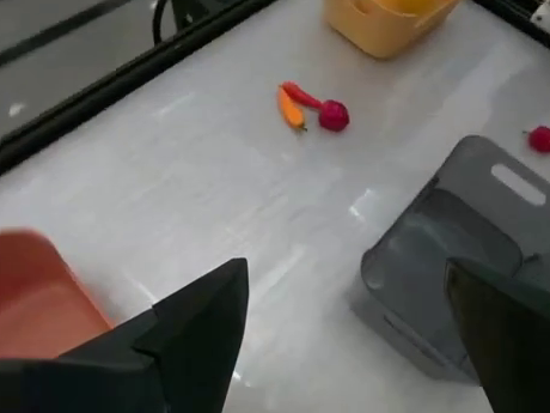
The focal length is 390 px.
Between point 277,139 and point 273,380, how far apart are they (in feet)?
0.797

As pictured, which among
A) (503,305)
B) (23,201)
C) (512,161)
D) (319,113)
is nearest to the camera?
(503,305)

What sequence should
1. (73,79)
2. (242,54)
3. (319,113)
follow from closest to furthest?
(319,113) → (242,54) → (73,79)

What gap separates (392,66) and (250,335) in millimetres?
376

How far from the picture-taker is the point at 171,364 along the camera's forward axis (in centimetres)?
6.4

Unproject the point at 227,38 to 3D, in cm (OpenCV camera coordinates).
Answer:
(-5.7, -20.8, 49.3)

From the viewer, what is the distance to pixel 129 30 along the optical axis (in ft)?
5.568

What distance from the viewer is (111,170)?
1.305 ft

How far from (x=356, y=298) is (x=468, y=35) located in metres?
0.428

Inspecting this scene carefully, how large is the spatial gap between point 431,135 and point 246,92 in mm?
222

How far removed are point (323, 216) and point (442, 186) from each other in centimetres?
13.6

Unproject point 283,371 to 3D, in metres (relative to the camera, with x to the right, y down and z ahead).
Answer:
(0.008, 0.138, 0.322)

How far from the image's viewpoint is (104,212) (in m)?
0.377

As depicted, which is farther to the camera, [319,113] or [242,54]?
[242,54]

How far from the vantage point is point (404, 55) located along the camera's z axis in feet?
1.656

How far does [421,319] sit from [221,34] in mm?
407

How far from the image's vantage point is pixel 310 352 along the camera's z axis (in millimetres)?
329

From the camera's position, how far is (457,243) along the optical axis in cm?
38.1

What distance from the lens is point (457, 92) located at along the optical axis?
481 mm

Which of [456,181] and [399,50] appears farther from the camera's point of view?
[399,50]

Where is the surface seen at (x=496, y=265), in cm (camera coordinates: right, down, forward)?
(22.6, 6.0, 37.3)

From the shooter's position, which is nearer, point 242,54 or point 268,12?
point 242,54

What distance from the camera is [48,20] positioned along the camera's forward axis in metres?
1.689
